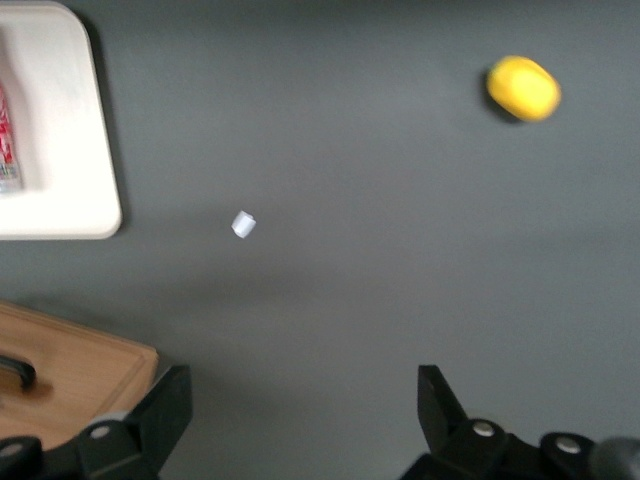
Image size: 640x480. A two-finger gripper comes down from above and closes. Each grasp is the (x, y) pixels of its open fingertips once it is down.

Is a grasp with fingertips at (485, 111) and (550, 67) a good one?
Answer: Yes

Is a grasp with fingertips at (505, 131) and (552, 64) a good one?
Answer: Yes

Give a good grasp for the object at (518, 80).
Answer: [[496, 116], [538, 61]]

